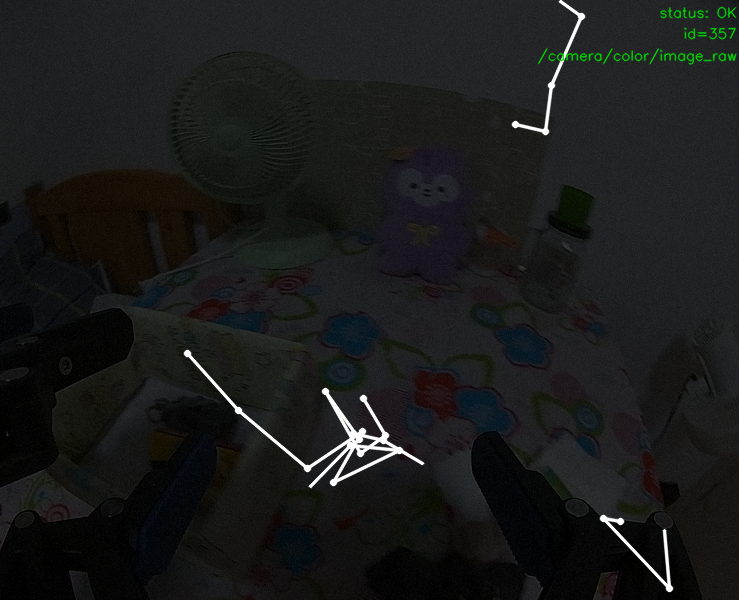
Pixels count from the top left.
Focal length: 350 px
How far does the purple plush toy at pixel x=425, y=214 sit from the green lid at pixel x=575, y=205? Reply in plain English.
The Euclidean distance from the green lid at pixel x=575, y=205 to the purple plush toy at pixel x=425, y=214 measures 21.7 cm.

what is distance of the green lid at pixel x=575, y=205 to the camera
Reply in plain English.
Along the camera's viewing axis, the green lid at pixel x=575, y=205 is 40.3 cm out.

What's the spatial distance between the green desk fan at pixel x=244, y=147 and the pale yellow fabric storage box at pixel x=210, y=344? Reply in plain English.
Straight-line distance, the green desk fan at pixel x=244, y=147 to the pale yellow fabric storage box at pixel x=210, y=344: 25.5 cm.

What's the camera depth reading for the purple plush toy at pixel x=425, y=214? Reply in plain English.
Seen from the camera, the purple plush toy at pixel x=425, y=214 lies at a depth of 48.4 cm.

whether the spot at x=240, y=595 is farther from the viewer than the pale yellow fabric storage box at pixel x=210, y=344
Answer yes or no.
no

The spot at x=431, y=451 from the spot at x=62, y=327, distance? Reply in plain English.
Measured point to point, the spot at x=431, y=451 and the spot at x=62, y=327 are 28.3 cm apart.

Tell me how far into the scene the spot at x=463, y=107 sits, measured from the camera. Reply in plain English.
Relative to the camera, the spot at x=463, y=107 sits at a depth of 48.9 cm.

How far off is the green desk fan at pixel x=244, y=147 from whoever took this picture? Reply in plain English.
The green desk fan at pixel x=244, y=147 lies at roughly 37.2 cm from the camera.

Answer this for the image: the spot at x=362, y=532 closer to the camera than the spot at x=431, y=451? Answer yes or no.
yes

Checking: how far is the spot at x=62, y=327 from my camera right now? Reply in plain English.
Relative to the camera, the spot at x=62, y=327 sits at a depth of 6.9 cm.

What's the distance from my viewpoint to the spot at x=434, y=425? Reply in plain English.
The camera sees the spot at x=434, y=425 at a depth of 30.2 cm.

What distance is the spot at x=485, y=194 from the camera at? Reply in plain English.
The camera is separated from the spot at x=485, y=194 by 55.9 cm.

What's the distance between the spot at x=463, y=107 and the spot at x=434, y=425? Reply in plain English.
Taking depth into account, the spot at x=463, y=107 and the spot at x=434, y=425 are 48.0 cm apart.

